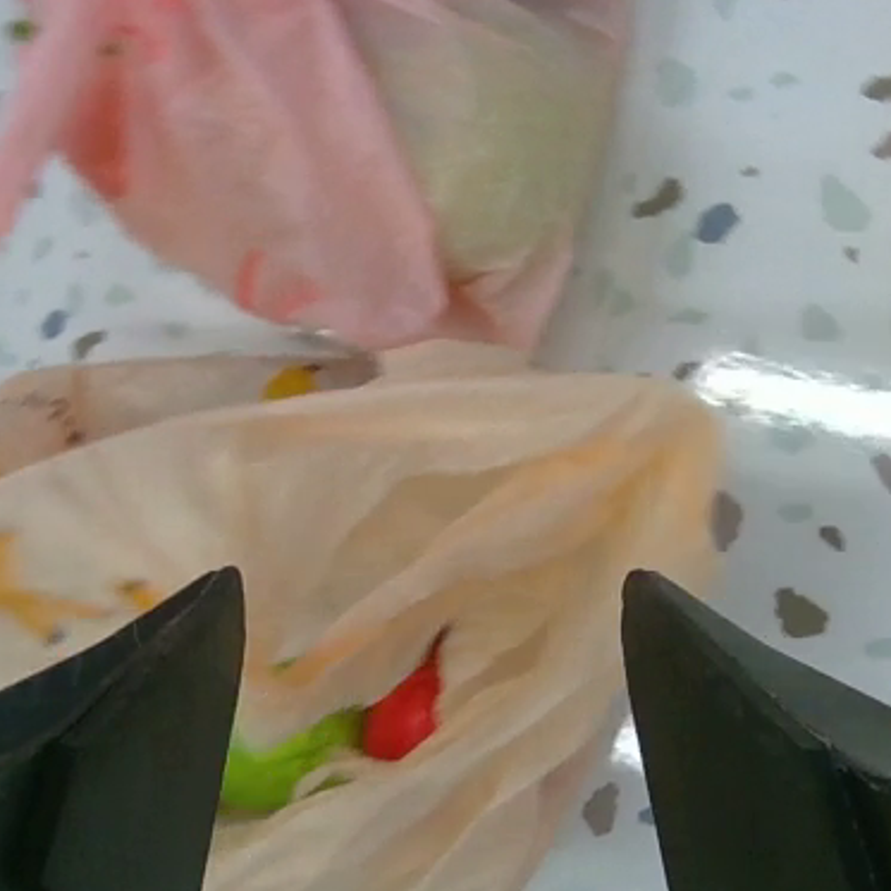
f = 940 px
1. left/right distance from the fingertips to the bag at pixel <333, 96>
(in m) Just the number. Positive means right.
-0.029
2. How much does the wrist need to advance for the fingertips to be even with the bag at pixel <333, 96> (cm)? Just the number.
17.5
